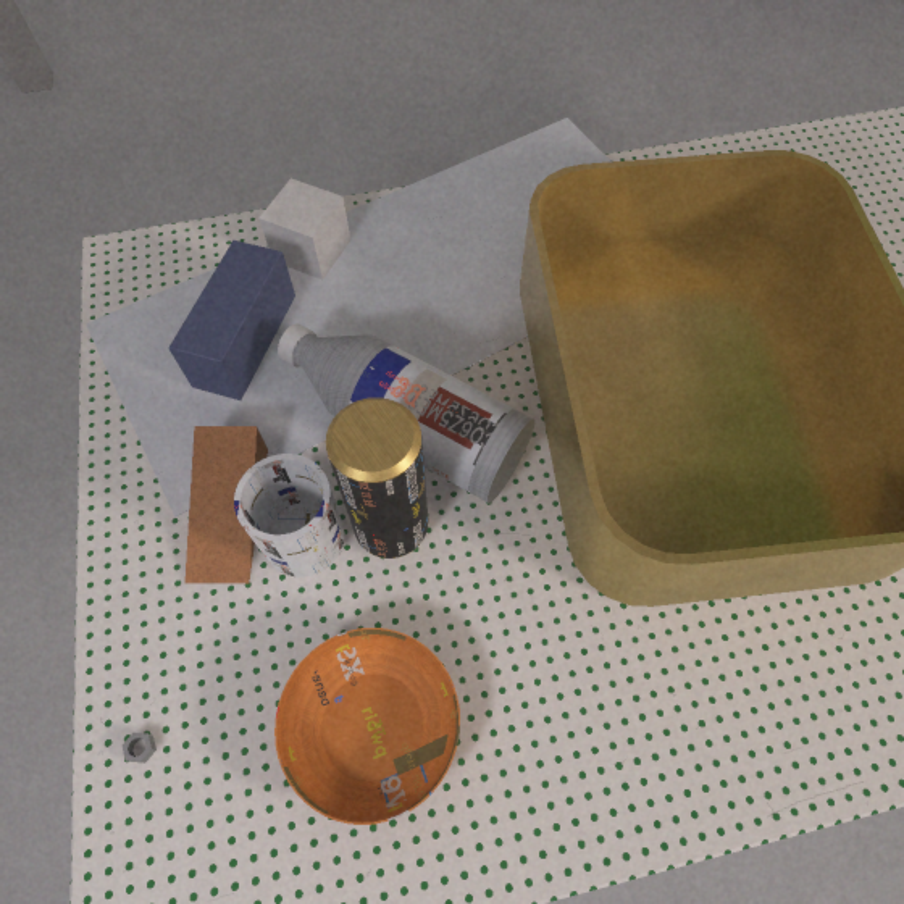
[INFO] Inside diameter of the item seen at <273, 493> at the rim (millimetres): 51 mm
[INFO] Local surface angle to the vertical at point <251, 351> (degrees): 0 deg
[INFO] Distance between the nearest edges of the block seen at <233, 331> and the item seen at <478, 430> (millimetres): 26 mm
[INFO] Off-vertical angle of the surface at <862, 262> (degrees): 0 deg
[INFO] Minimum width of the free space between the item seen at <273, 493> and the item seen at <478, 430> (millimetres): 52 mm
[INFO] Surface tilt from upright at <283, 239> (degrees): 0 deg
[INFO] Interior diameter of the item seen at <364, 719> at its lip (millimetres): 107 mm
